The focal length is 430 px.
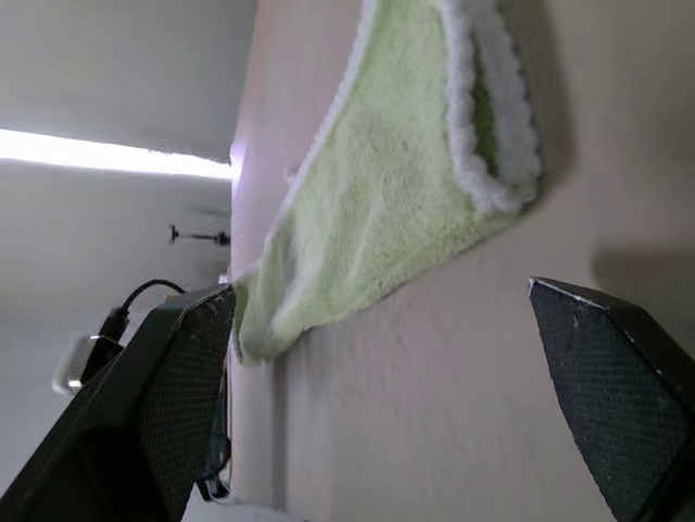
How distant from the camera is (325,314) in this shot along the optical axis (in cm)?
25.5

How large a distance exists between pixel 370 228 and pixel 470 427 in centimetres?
8.6

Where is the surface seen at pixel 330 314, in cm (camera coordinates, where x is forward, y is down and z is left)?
(25.0, 3.2, 0.6)

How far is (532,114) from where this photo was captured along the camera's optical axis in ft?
0.376

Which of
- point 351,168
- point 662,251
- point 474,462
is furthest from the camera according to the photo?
point 351,168

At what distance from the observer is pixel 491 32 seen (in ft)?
0.393

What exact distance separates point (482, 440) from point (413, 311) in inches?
2.29

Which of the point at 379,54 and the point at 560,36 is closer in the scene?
the point at 560,36

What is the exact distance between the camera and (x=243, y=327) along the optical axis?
0.438 m

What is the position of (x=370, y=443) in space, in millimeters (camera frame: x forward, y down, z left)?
(221, 94, -15)

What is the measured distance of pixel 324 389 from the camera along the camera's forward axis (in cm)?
28.7

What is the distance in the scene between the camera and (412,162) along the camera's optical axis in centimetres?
15.1

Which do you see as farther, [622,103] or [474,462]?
[474,462]

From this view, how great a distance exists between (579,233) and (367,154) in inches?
4.18

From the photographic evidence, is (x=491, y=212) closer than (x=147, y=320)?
No

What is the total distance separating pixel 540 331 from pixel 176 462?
0.256ft

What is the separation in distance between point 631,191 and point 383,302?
12.5 centimetres

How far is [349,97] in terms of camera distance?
0.213m

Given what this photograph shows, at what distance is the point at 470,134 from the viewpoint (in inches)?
4.63

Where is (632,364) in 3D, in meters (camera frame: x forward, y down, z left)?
(0.066, 0.016, -0.045)

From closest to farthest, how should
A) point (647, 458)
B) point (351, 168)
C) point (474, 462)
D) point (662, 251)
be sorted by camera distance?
point (647, 458), point (662, 251), point (474, 462), point (351, 168)

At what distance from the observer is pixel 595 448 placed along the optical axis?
77 millimetres

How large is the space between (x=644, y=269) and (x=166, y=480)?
0.102 meters
